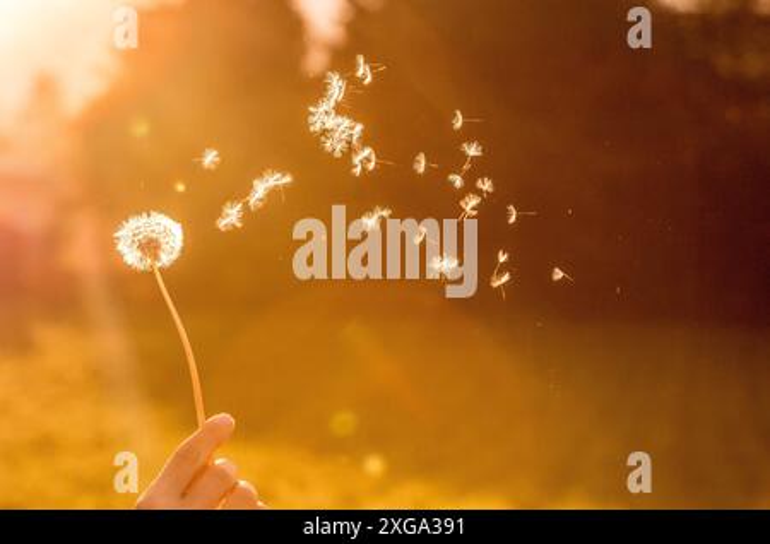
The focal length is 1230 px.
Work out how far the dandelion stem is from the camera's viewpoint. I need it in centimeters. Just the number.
78.7

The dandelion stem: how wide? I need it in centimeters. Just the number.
0.4

